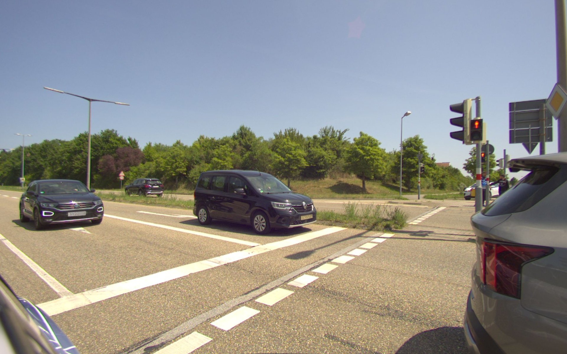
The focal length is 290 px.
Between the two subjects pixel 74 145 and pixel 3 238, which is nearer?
pixel 3 238

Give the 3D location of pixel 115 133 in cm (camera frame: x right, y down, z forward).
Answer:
(-3823, -968, 6863)

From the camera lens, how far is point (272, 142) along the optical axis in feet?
146

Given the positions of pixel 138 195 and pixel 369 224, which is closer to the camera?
pixel 369 224

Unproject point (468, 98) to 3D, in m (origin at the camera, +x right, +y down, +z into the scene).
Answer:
(4.98, -2.00, 7.77)

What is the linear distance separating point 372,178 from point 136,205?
27.5 m

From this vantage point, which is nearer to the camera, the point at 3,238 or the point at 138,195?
the point at 3,238

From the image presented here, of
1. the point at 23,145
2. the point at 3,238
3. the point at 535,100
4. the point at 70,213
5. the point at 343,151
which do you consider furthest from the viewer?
the point at 23,145

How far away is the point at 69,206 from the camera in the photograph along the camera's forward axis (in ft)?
29.5

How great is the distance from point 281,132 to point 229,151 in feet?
26.7

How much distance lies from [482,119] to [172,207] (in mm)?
14078

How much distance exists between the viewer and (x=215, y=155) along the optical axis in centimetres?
4480

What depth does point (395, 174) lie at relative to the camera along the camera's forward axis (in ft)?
141

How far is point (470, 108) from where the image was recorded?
25.2ft

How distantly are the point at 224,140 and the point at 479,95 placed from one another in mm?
40515

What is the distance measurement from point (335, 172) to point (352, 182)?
8.46 ft

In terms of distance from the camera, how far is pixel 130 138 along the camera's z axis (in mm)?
61712

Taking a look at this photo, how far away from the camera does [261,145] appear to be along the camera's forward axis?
39.4m

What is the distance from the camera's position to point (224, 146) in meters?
46.4

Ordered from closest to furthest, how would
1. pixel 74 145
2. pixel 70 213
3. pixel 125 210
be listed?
pixel 70 213
pixel 125 210
pixel 74 145

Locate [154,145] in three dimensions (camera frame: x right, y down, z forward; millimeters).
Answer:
(-28624, -6815, 67908)

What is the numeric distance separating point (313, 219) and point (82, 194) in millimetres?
7880

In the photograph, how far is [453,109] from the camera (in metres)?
8.08
